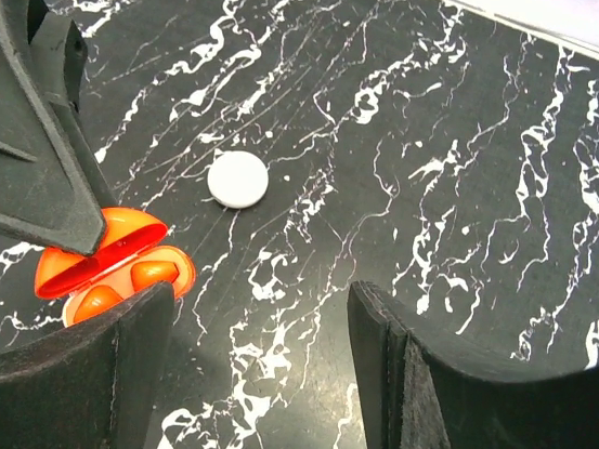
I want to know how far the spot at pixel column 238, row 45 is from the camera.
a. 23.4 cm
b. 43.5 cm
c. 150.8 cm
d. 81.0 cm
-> b. 43.5 cm
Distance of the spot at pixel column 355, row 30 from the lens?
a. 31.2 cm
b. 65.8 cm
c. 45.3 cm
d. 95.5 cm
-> c. 45.3 cm
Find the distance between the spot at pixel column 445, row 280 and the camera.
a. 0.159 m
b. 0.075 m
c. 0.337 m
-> c. 0.337 m
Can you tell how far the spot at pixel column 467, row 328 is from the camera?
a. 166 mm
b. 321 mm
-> b. 321 mm
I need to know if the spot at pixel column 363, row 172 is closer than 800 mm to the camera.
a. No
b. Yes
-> b. Yes
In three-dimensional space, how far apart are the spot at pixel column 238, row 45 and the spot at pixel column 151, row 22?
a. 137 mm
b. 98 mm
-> b. 98 mm
